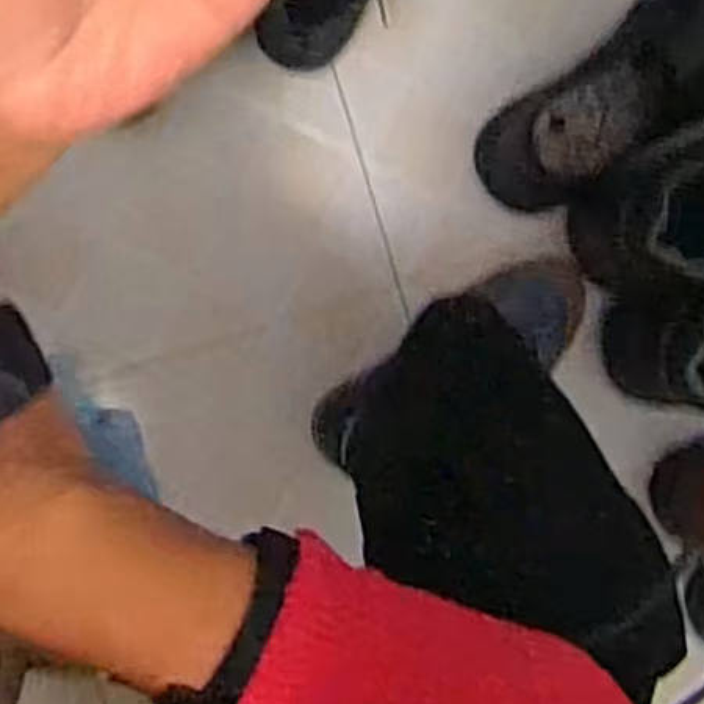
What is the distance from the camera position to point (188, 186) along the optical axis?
80.6 cm

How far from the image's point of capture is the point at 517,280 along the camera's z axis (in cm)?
80.4

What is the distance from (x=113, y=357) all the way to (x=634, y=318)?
0.393m

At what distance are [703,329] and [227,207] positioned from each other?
36.2 cm

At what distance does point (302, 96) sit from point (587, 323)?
28.0 cm

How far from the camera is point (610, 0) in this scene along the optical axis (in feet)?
2.620

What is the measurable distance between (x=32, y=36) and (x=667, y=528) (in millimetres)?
703

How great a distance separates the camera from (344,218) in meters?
0.814

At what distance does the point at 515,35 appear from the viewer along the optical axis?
2.573 ft

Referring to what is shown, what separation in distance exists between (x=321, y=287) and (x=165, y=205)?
0.449ft

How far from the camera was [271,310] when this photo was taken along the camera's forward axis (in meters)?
0.828

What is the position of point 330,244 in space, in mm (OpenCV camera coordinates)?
(-16, -86, 819)

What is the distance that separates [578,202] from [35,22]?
0.597 metres

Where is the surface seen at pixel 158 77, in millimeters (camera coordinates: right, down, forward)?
(-50, -71, 265)

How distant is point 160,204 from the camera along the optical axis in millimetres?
806

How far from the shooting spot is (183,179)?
31.66 inches

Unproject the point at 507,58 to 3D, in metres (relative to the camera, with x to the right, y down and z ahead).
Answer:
(0.121, -0.227, 0.788)

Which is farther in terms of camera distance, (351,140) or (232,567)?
(351,140)

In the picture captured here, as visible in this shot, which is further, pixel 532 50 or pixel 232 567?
pixel 532 50

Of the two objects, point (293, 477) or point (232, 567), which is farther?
point (293, 477)

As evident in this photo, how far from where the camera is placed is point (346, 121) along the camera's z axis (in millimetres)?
798
